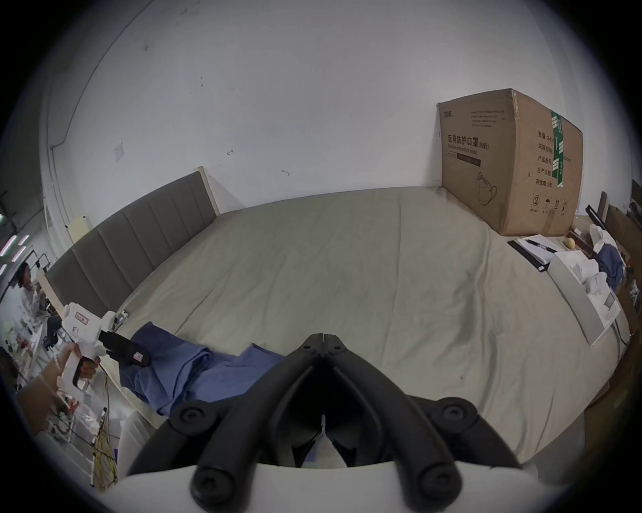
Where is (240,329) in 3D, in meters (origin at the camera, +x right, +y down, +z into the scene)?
(-0.168, 0.153, 0.360)

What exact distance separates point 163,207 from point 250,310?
2.854 ft

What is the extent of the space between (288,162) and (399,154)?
637mm

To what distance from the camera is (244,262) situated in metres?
0.59

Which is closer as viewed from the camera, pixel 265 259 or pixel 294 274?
pixel 294 274

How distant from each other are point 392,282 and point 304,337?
0.22 meters

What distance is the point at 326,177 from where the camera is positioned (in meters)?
1.04

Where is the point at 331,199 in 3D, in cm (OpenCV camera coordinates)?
(5.5, -29.7, 95.5)

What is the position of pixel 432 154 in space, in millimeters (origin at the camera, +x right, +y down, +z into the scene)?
(634, -582, 855)

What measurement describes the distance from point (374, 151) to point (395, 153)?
12.0cm

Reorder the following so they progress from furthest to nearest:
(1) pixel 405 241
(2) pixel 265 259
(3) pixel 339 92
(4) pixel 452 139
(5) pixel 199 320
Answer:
(3) pixel 339 92
(4) pixel 452 139
(2) pixel 265 259
(1) pixel 405 241
(5) pixel 199 320

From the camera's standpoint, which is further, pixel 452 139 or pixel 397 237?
pixel 452 139

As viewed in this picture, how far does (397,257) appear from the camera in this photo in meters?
0.47

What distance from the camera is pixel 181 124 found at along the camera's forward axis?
87.1cm

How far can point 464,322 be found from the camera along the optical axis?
27.2 centimetres

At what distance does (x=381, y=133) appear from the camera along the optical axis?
852mm

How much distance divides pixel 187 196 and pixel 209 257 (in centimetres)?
59.8

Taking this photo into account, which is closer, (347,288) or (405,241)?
(347,288)

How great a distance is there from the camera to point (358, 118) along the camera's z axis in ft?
2.70

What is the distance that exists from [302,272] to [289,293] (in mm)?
75

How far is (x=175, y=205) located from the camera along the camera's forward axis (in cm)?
85.4

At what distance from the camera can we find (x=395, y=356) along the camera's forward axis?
262 millimetres

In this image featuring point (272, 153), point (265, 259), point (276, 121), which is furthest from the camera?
point (272, 153)
